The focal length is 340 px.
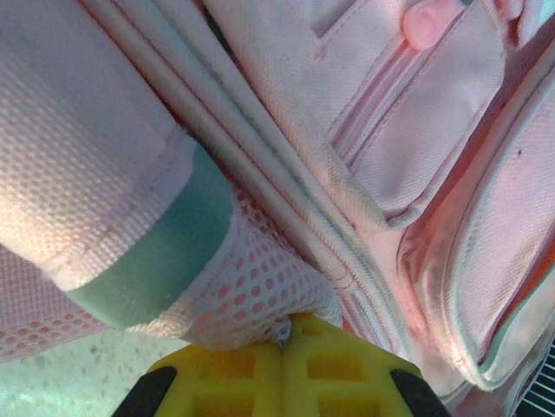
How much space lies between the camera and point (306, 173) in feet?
0.286

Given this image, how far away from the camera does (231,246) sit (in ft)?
0.211

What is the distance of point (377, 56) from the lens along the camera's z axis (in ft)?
0.344

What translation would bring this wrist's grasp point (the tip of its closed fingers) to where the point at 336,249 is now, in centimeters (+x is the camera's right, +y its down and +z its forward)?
(1.6, -2.2, 0.5)

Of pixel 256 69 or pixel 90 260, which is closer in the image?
pixel 90 260

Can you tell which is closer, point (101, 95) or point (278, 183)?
point (101, 95)

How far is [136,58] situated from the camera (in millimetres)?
64

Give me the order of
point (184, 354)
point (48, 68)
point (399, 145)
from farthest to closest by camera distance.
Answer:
1. point (399, 145)
2. point (184, 354)
3. point (48, 68)

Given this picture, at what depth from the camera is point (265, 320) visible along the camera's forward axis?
0.220 feet

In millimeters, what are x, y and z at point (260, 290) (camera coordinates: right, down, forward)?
(-3, 16, 67)

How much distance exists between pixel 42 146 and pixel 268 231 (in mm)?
49

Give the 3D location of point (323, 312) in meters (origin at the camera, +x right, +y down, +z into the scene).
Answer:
(0.012, 0.026, 0.084)

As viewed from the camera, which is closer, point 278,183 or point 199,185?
point 199,185

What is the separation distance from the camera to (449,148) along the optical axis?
4.81 inches

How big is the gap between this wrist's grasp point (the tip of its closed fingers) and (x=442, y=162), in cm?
8.3

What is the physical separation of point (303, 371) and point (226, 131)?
51mm

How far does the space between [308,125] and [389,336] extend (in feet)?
0.287

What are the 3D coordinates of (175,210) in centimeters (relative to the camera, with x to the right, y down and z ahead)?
(-1.7, 0.0, 5.7)

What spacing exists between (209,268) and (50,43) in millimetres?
42

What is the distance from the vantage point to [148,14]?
62 millimetres

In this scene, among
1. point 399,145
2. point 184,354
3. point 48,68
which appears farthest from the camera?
point 399,145

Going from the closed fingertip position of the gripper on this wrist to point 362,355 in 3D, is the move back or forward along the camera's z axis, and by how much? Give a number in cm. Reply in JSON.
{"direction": "back", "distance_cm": 2.6}

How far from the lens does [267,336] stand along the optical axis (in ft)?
0.225

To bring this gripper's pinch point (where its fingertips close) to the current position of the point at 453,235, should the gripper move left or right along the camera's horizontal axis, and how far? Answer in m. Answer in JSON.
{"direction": "right", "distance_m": 0.068}

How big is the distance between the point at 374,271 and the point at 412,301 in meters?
0.049

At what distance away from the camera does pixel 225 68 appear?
73 mm
